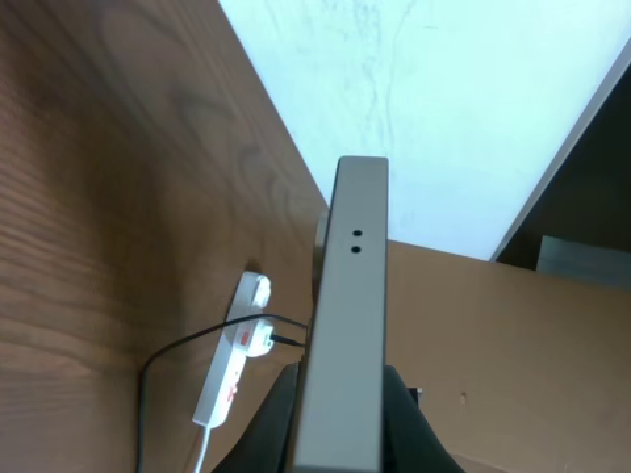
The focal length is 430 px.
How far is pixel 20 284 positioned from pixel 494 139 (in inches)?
18.75

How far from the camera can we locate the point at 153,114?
366 mm

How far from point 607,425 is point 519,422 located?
0.16 meters

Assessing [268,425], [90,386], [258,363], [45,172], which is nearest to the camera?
[268,425]

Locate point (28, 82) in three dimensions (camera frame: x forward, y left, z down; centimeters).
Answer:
(26.2, 16.9, -9.1)

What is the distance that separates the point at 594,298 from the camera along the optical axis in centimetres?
83.4

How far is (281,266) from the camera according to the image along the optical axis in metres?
0.74

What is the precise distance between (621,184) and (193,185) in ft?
1.91

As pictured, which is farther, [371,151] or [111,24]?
[371,151]

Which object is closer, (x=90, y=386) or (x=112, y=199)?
(x=112, y=199)

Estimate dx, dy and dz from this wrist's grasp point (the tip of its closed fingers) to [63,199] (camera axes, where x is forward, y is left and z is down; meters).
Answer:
(0.209, 0.178, -0.059)

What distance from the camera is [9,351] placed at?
0.962 feet

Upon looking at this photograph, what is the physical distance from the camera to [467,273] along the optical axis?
931 millimetres

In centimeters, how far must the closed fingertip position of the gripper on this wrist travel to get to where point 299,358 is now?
90.6

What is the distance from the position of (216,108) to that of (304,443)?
0.43m

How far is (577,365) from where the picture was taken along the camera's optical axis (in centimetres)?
80.4

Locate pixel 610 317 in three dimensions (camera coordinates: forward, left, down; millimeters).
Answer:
(812, -594, 163)

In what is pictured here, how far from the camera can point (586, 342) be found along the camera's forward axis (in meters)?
0.81

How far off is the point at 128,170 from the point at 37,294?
0.11 metres

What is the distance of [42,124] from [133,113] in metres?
0.08

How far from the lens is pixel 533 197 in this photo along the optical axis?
610 millimetres

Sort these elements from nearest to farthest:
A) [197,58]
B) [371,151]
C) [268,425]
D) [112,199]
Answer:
1. [268,425]
2. [112,199]
3. [197,58]
4. [371,151]

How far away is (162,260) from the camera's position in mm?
424

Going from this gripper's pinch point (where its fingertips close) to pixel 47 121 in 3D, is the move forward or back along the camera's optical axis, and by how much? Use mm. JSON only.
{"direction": "forward", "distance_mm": 185}

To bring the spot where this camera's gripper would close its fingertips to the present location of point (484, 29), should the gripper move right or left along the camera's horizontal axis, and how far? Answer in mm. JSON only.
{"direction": "right", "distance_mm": 134}

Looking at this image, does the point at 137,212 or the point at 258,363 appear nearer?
the point at 137,212

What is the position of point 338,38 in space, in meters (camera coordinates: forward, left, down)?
(0.406, -0.022, -0.189)
